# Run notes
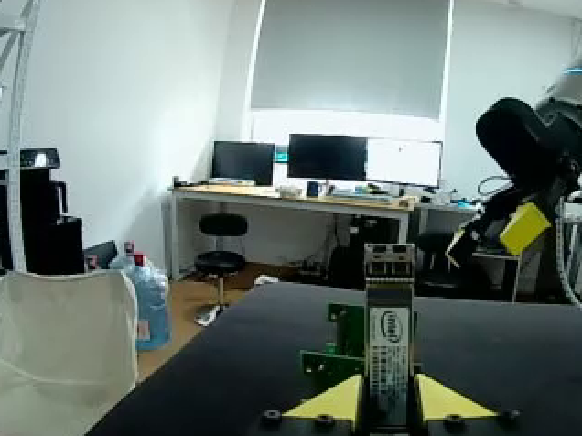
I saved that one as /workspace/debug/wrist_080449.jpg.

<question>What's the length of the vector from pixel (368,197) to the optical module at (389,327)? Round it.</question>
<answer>9 ft</answer>
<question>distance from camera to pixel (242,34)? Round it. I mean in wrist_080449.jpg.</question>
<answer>11 ft</answer>
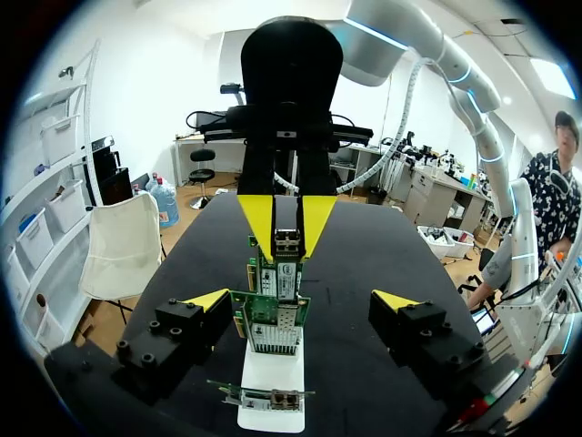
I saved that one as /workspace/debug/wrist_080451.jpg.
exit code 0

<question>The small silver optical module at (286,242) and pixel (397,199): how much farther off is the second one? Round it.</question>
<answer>8 ft</answer>
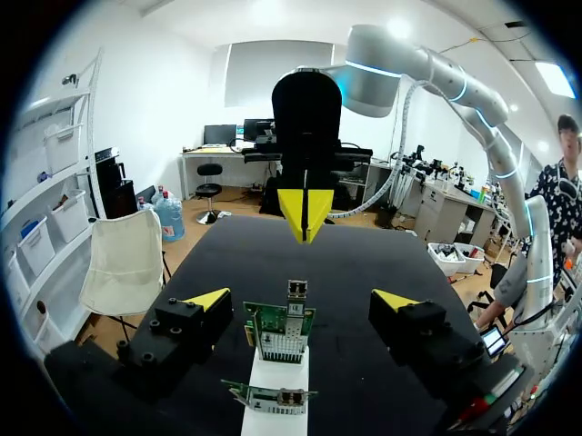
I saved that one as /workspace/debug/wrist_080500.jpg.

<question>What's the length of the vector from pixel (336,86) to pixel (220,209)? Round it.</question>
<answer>8 ft</answer>
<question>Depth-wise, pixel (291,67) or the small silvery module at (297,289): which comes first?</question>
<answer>the small silvery module at (297,289)</answer>
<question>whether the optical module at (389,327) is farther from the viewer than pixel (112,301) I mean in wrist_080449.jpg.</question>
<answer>no</answer>
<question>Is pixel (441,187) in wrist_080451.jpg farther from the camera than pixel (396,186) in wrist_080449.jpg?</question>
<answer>no</answer>
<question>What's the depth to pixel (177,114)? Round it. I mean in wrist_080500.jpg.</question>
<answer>6 ft</answer>
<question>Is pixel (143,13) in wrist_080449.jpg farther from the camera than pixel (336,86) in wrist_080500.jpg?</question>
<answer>yes</answer>
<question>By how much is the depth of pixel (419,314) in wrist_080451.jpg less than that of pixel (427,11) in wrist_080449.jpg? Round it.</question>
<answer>9 ft</answer>
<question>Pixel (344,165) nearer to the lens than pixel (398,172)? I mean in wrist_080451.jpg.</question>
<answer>no</answer>
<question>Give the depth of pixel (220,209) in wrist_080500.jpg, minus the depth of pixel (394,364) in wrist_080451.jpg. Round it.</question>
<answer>7 ft</answer>
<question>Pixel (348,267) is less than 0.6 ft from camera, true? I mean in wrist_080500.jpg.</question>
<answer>no</answer>
